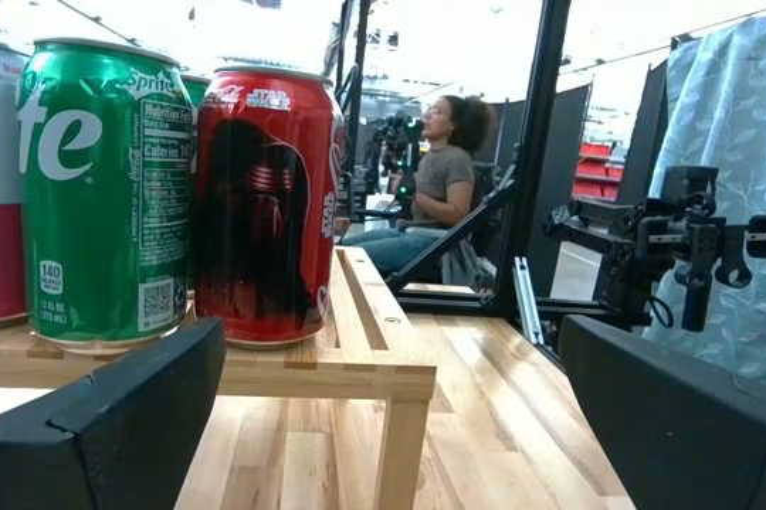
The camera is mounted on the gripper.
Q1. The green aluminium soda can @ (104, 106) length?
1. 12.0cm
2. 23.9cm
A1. 1. 12.0cm

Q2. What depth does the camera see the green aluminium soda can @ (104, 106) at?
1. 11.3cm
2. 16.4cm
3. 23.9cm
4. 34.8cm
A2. 2. 16.4cm

